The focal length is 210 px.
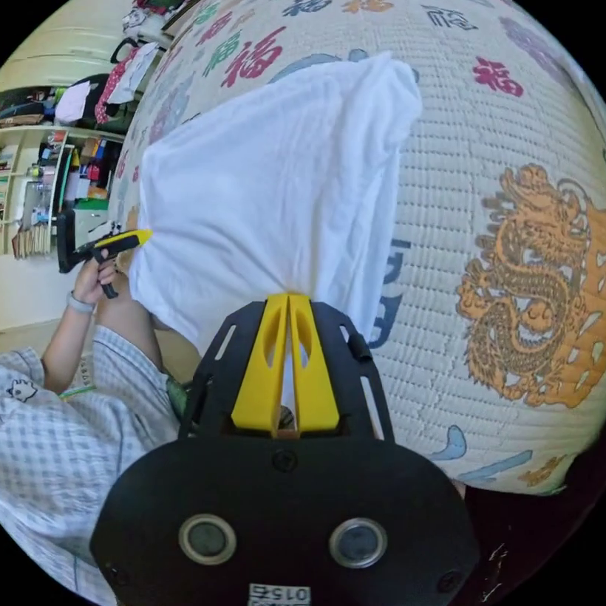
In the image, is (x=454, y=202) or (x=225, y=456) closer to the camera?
(x=225, y=456)

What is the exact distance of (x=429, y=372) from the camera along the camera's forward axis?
138 millimetres

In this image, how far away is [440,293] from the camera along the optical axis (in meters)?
0.130

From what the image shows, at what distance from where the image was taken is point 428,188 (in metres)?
0.122

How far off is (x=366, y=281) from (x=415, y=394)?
0.098 meters

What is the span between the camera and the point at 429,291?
13.4 cm

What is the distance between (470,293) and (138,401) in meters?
0.510

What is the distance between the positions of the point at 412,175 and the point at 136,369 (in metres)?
0.527

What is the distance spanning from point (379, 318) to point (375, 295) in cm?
1.8

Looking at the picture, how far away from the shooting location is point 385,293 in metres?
0.151

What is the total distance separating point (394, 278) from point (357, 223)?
49 mm

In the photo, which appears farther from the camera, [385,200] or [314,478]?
[385,200]

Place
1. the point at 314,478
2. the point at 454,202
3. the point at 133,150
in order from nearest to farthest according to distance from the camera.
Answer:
the point at 314,478, the point at 454,202, the point at 133,150

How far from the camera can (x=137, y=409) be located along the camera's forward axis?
285 millimetres

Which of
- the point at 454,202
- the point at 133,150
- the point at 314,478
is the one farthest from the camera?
the point at 133,150

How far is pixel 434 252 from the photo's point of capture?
0.128m

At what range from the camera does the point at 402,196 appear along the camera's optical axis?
0.132m

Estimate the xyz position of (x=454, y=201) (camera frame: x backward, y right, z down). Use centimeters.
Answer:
(-11.4, 10.8, -7.0)

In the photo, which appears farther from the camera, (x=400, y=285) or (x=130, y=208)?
(x=130, y=208)

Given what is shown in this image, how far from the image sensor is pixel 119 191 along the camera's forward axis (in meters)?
0.503

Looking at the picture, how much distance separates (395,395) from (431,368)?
0.037 m

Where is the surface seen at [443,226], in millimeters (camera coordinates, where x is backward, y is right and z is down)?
(-121, 99, -53)

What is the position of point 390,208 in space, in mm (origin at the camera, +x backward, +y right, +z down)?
(-136, 65, -69)
